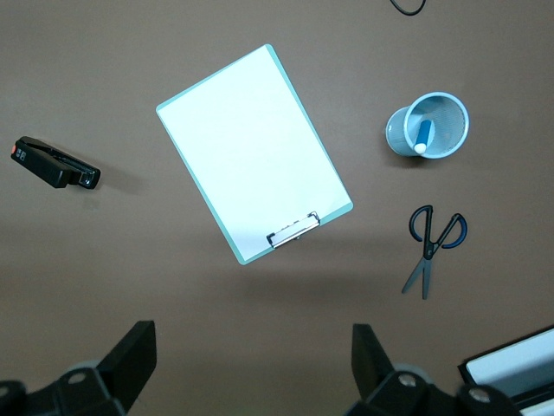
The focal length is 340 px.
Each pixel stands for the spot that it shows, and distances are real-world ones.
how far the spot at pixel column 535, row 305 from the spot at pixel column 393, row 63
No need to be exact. About 483 mm, straight-line.
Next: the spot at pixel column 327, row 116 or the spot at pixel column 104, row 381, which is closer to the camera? The closer one is the spot at pixel column 104, row 381.
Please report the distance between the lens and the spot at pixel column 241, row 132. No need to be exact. It's roughly 565 mm from the lens.
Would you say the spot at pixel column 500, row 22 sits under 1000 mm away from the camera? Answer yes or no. Yes
